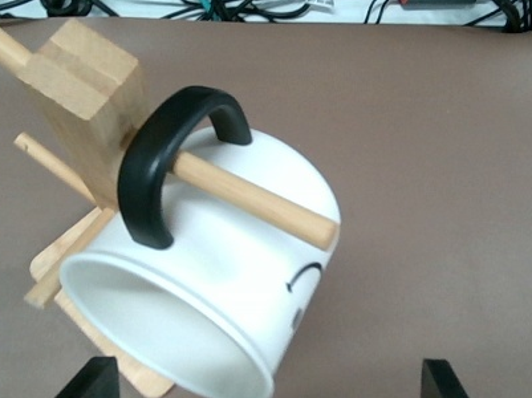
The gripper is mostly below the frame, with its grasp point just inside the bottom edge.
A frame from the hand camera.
Operator: Within 40 millimeters, is the end effector aimed at the black handle?
Robot: No.
Operator: You're looking through the wrist camera. How would you move to aim straight at the white cup?
Robot: 21 millimeters left / 24 millimeters up.
Operator: How far must I push the gripper forward so the fingertips line up with the white cup?
Robot: 8 millimeters.
